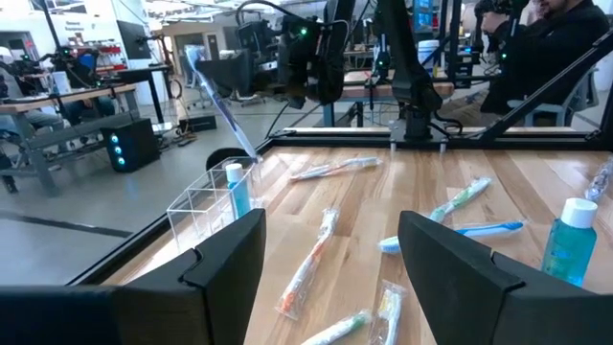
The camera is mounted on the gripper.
The TCP must translate sideways to align with the bottle located at (571,241), by 21.9 cm right.
